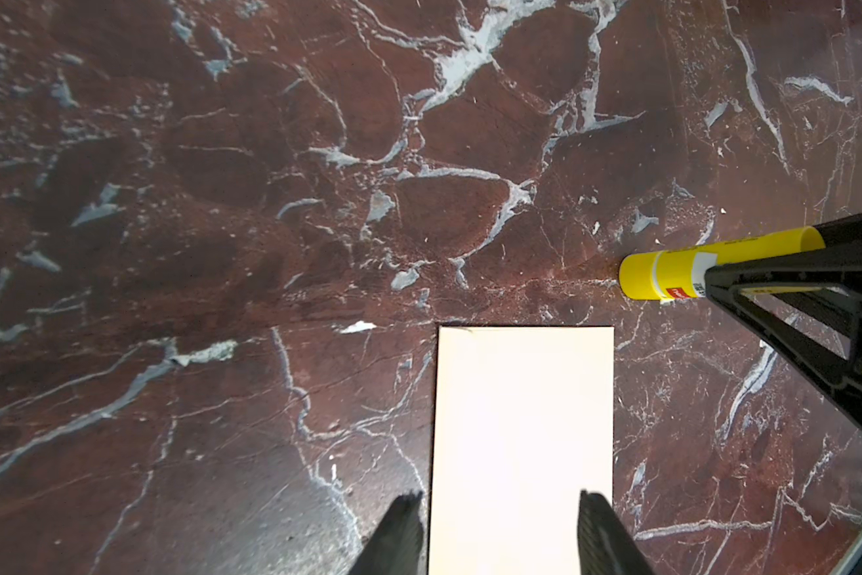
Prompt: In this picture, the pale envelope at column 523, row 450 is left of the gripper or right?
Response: right

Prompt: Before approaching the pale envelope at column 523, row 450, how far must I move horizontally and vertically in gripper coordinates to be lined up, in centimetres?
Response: right 1.3 centimeters, down 9.0 centimeters

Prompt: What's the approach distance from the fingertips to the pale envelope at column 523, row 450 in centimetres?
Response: about 9.4 centimeters

